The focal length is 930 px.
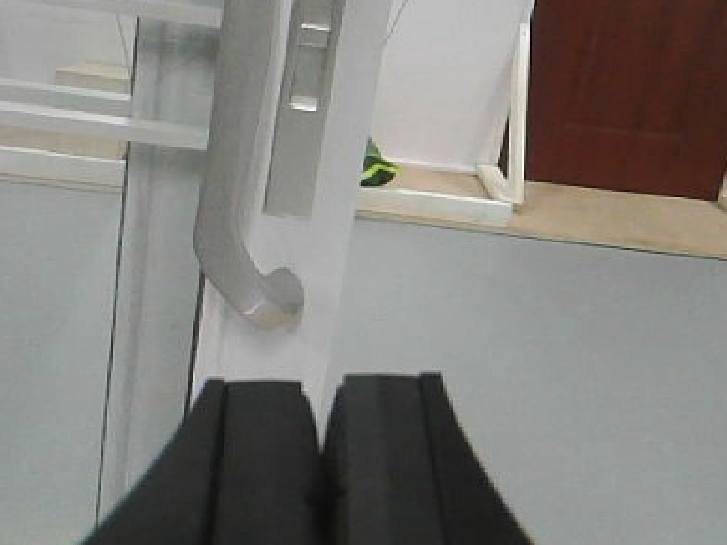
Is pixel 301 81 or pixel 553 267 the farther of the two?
pixel 553 267

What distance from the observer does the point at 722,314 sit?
2.660 meters

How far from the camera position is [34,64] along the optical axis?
1.569 ft

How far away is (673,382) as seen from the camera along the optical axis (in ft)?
7.318

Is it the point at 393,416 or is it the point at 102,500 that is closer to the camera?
the point at 393,416

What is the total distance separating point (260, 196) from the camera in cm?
48.8

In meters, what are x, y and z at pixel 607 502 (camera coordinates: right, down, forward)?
(0.439, 0.413, 1.746)

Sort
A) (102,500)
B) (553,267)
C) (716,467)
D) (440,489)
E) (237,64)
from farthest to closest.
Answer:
(553,267), (716,467), (102,500), (237,64), (440,489)

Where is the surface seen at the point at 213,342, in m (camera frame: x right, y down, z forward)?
(-0.085, 0.040, 0.528)

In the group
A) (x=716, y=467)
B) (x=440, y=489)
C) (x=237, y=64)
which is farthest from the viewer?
(x=716, y=467)

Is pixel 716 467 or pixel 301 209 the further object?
pixel 716 467

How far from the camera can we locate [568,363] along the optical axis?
2234 millimetres

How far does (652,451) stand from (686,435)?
132mm

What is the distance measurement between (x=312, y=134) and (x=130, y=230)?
0.116 m

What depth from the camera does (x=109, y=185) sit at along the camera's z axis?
1.623 ft

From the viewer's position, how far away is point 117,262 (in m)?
0.513

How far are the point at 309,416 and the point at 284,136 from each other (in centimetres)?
37.7

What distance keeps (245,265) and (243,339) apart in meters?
0.087

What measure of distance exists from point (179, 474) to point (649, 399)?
85.21 inches

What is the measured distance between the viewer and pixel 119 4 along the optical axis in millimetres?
455

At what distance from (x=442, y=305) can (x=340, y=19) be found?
6.498 feet

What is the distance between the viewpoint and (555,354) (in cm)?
226.7

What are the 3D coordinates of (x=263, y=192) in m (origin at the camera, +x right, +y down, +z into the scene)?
(-0.053, -0.042, 0.487)
